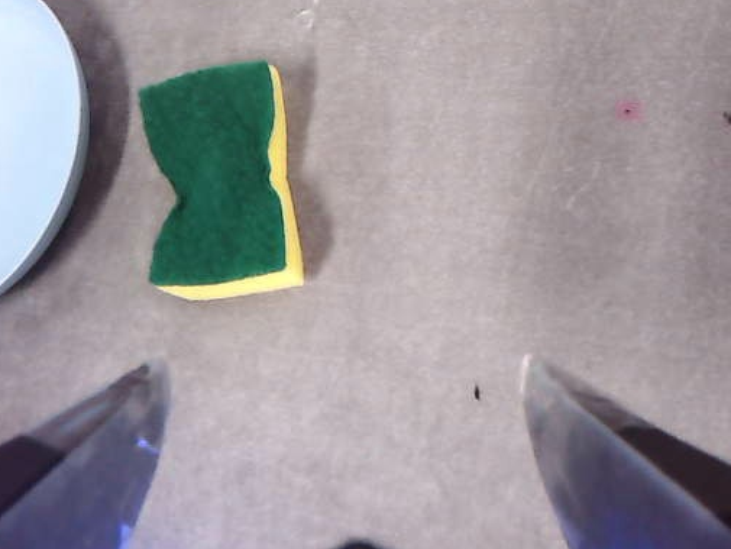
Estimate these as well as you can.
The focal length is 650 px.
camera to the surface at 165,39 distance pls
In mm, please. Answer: 344 millimeters
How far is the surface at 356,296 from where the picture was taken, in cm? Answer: 30 centimeters
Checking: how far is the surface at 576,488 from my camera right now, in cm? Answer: 9 centimeters
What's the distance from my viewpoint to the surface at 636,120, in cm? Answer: 27 centimeters
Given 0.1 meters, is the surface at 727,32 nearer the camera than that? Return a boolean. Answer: False
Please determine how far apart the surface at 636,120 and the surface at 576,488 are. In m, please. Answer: 0.22 meters
